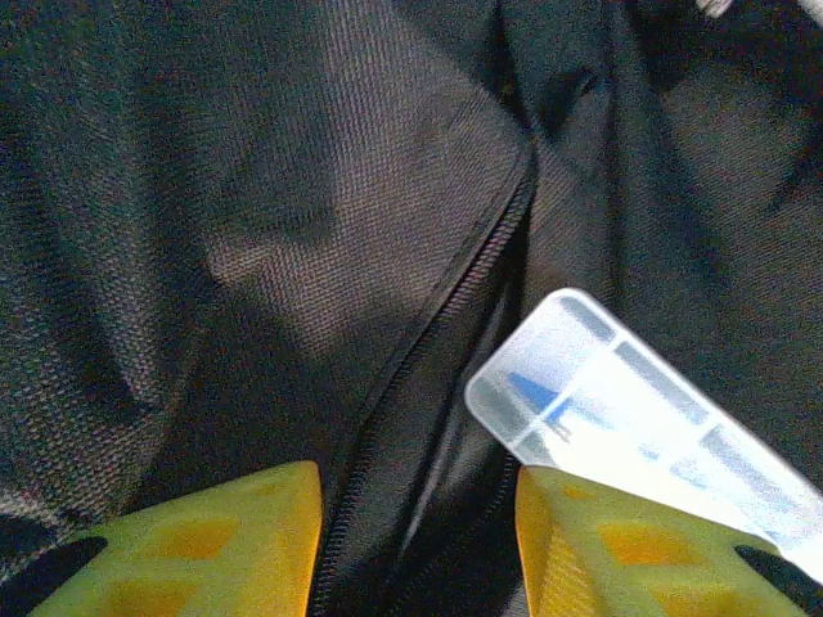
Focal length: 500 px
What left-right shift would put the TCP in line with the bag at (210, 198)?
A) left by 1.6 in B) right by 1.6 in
A) left by 1.6 in
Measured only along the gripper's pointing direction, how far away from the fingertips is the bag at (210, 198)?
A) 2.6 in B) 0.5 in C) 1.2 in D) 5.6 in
C) 1.2 in
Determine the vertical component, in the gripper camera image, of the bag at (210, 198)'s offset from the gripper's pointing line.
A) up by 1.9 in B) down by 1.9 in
A) up by 1.9 in
